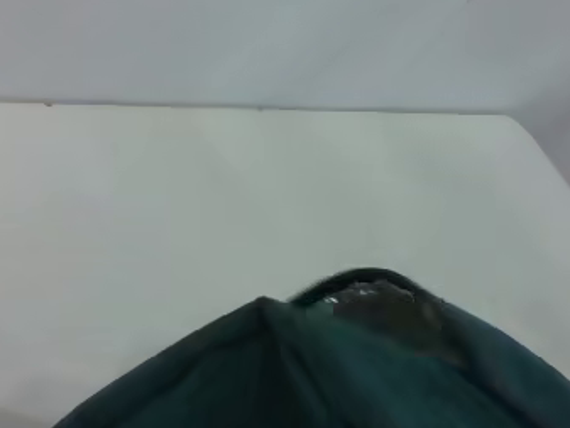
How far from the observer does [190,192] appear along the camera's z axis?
515 mm

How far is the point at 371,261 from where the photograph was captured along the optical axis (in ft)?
1.923

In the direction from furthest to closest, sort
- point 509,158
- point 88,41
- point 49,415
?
point 509,158 > point 88,41 > point 49,415

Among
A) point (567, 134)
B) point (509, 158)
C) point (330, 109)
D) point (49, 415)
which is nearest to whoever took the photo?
point (49, 415)

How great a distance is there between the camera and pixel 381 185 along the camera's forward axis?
647 millimetres

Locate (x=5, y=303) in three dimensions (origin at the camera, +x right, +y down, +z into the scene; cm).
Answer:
(-10.7, 3.4, 39.3)

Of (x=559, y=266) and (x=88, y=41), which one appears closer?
(x=88, y=41)

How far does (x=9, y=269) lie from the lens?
15.95 inches

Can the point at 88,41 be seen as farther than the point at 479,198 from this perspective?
No

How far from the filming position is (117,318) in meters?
0.427

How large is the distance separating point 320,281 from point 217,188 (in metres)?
0.072

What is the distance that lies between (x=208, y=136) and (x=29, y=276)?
0.566ft

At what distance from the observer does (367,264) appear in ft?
1.910

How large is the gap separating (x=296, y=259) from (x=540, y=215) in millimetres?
302

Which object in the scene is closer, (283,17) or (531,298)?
(283,17)

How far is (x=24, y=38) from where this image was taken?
1.415ft

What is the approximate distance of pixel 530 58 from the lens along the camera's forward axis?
2.463 ft

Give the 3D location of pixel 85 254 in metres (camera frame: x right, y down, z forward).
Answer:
(-0.085, 0.017, 0.439)

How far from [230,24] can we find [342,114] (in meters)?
0.179

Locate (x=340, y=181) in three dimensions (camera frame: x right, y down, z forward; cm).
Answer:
(3.3, -1.9, 61.7)

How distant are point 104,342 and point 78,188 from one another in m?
0.082

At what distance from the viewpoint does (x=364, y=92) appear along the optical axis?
2.160 ft

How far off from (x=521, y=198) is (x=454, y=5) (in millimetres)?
209
